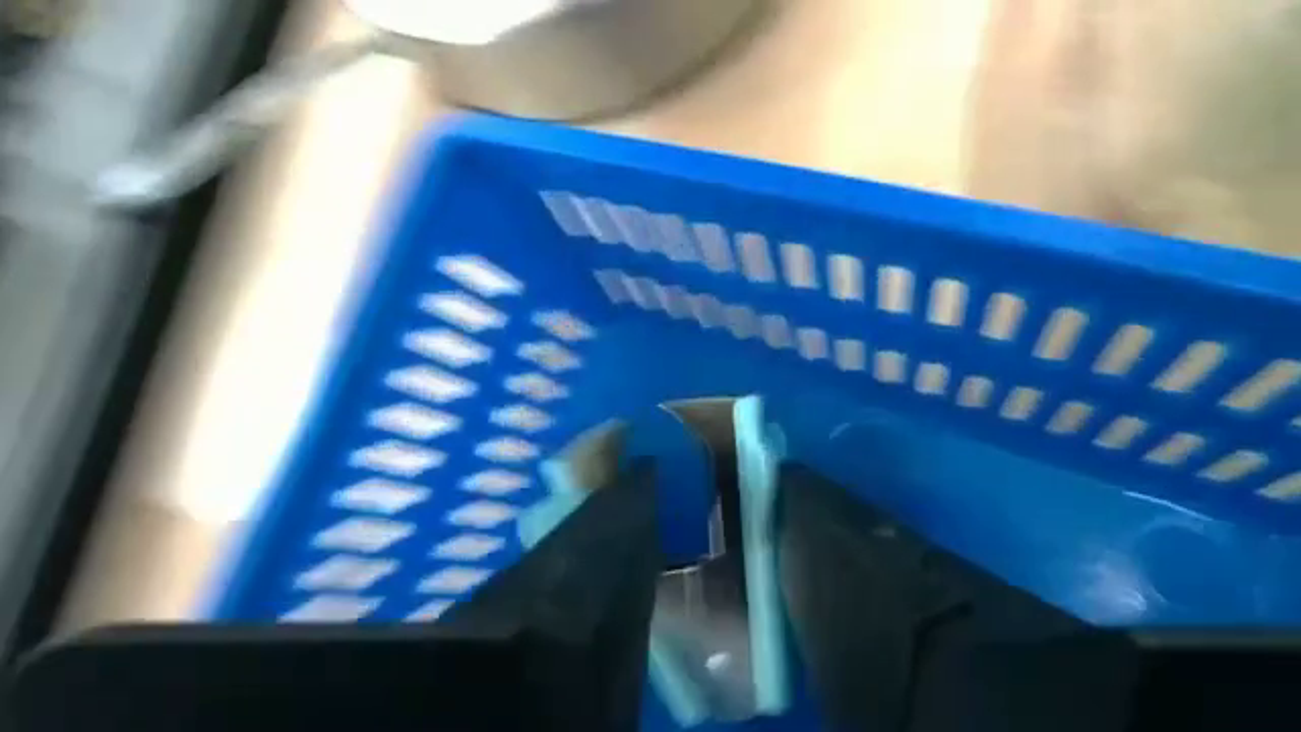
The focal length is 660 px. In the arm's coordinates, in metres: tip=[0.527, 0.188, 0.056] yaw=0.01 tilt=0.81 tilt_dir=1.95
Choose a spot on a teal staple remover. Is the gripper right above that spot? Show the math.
Teal staple remover: at (751, 533)
Spot straight below the gripper: (721, 491)
Offset right in the picture ≈ 0.005 m
Offset up in the picture ≈ -0.007 m
Picture right, in the arm's axes = (cos(yaw), sin(yaw)) = (cos(0.01), sin(0.01)) = (1.000, 0.010)
Picture up, in the arm's axes = (-sin(yaw), cos(yaw)) = (-0.010, 1.000)
Move = offset right × picture right + offset up × picture up = 0.005 × (1.000, 0.010) + (-0.007) × (-0.010, 1.000) = (0.005, -0.007) m
New position = tip + move = (0.527, 0.188) + (0.005, -0.007) = (0.532, 0.181) m
Distance to move = √(0.005² + (-0.007)²) = 0.009 m
Lined up (within 0.02 m)? 0.009 < 0.02, so yes
